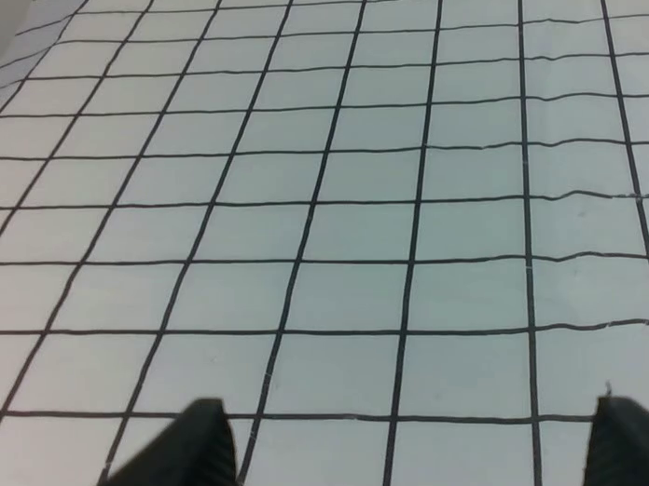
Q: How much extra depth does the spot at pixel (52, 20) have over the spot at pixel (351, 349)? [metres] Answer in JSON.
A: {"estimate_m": 0.251}
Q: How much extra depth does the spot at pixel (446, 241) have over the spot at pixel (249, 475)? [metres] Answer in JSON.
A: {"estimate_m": 0.072}
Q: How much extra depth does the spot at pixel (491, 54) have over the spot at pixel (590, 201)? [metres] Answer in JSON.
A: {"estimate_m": 0.103}
